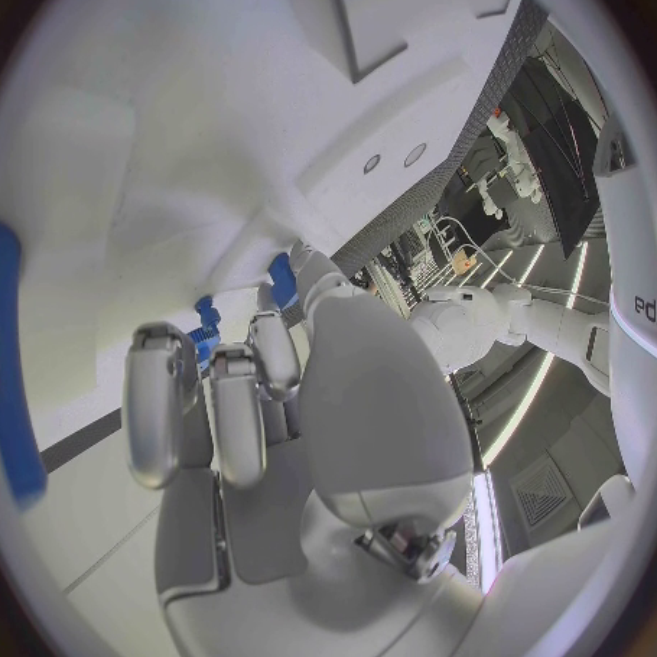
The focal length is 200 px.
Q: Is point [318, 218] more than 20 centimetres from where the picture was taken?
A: no
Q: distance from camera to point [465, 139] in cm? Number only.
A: 18.4
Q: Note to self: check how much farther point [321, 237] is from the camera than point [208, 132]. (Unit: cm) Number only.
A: 12.4
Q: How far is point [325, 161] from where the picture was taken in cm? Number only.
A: 8.4
